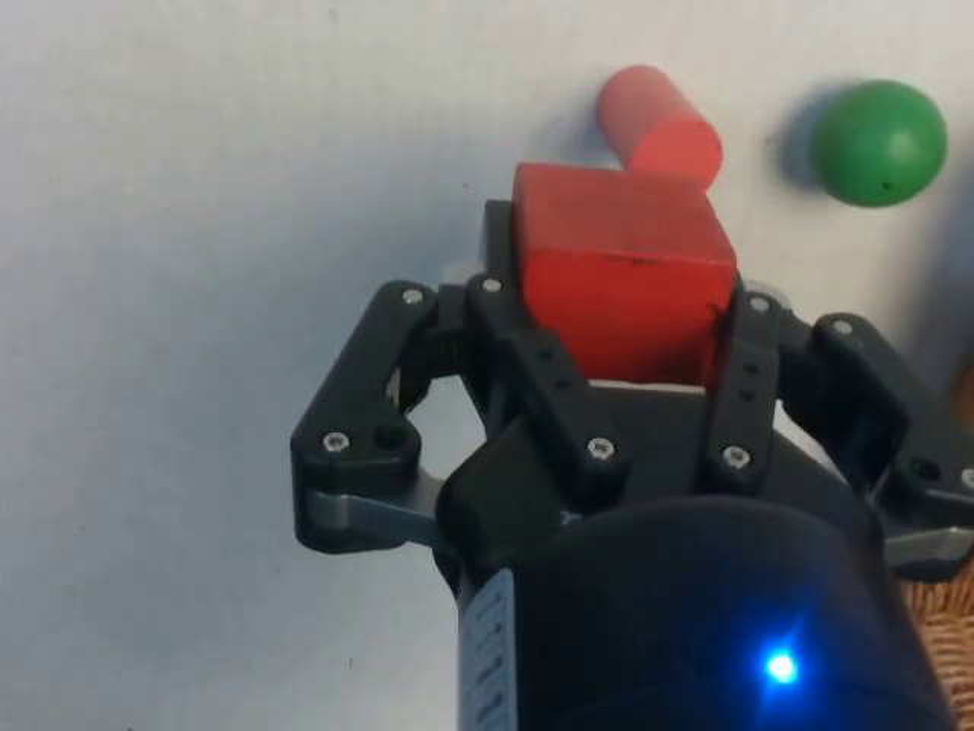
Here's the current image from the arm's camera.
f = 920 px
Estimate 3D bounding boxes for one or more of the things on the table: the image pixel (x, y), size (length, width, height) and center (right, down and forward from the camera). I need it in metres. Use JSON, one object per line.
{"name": "red cylinder", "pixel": [649, 124], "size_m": [0.030, 0.021, 0.061], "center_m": [0.055, -0.082, 0.306]}
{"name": "green ball", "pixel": [881, 143], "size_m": [0.039, 0.034, 0.042], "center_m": [0.131, -0.079, 0.323]}

